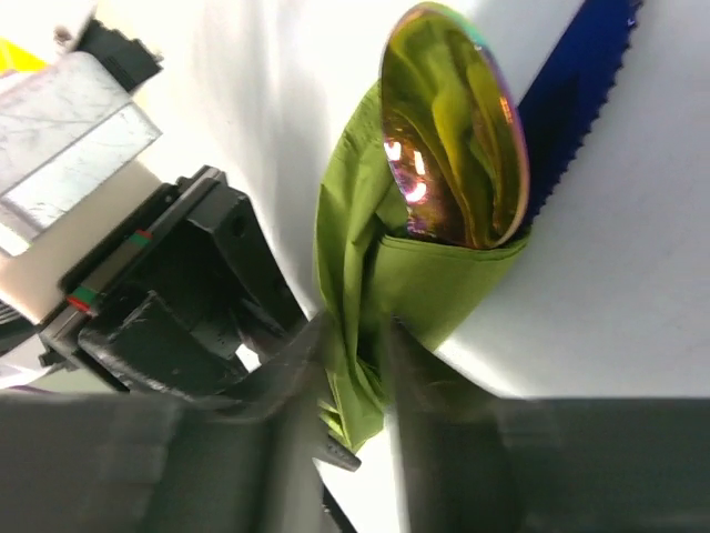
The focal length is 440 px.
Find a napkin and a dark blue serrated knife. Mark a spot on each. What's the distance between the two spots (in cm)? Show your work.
Napkin: at (366, 277), depth ≈ 13.4 cm
Dark blue serrated knife: at (582, 89), depth ≈ 8.1 cm
Difference in the image plane ≈ 5.4 cm
Depth difference = 13.4 - 8.1 = 5.3 cm
Total distance = √(difference in the image plane² + depth difference²) = √(5.4² + 5.3²) = 7.6 cm
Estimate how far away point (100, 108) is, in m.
0.096
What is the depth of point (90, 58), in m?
0.096
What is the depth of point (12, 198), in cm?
8.7
